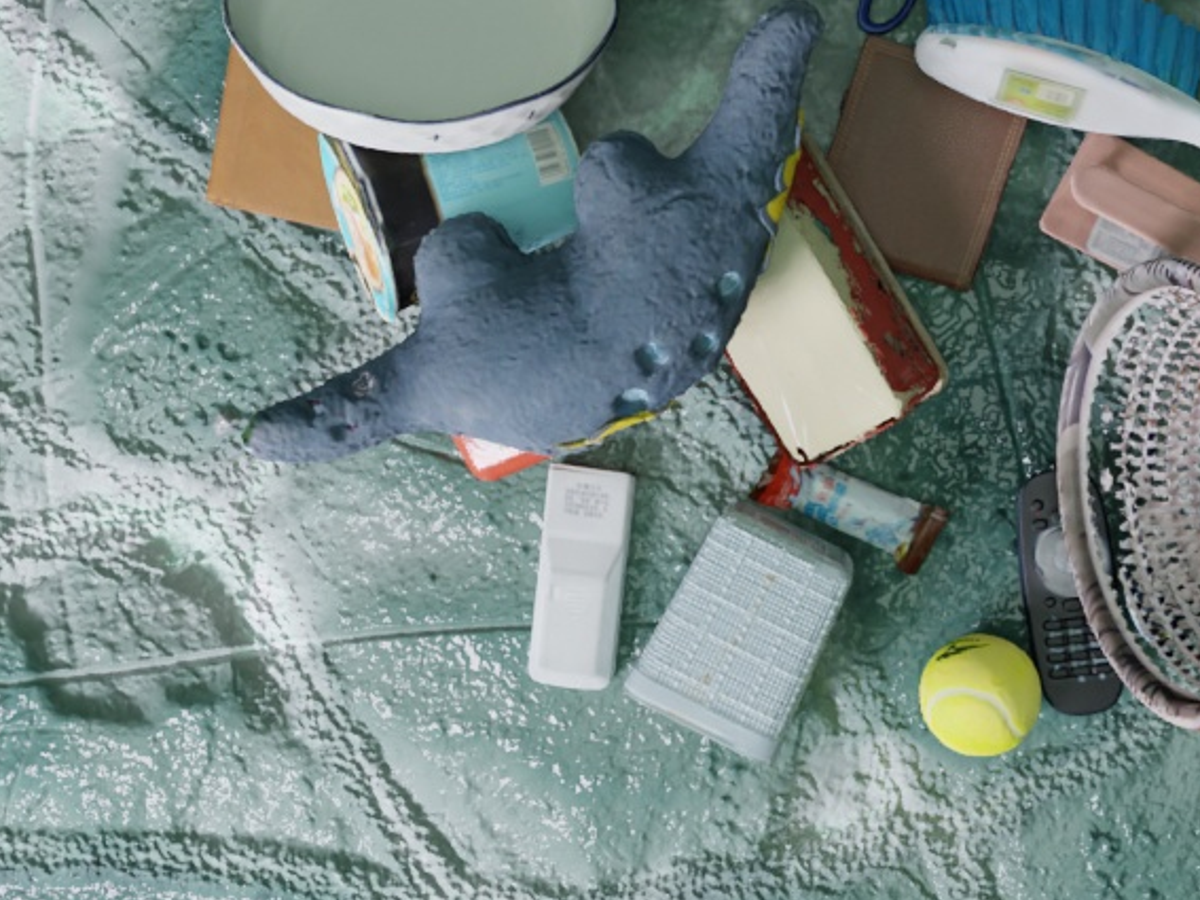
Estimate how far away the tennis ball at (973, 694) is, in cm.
105.3
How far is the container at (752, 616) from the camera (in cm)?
105.2
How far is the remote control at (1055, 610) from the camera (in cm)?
106.8
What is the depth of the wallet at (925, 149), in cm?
106.5
